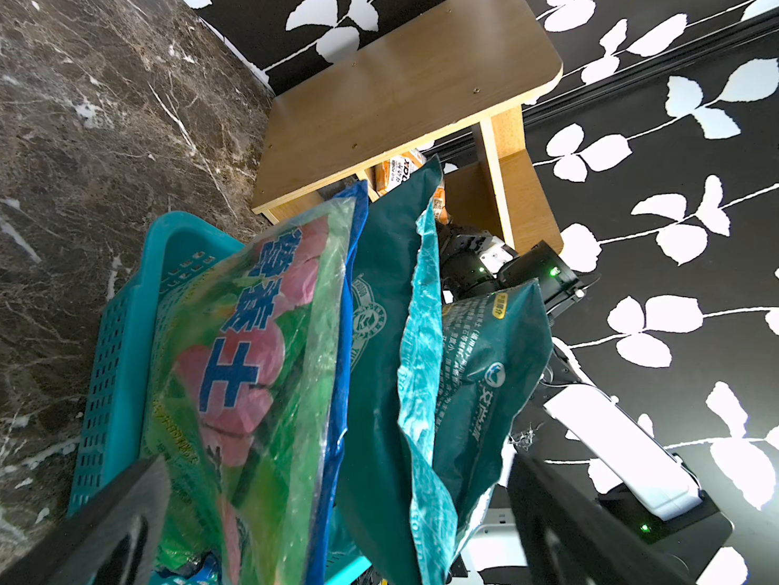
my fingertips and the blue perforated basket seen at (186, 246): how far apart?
~20.1 cm
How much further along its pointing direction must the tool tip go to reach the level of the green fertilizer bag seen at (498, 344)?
~9.8 cm
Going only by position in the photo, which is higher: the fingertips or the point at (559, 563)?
the fingertips
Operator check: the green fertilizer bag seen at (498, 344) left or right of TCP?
right
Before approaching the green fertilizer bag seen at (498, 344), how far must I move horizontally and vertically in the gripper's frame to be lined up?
8.9 cm right / 3.5 cm down
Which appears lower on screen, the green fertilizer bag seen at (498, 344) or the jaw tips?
the jaw tips
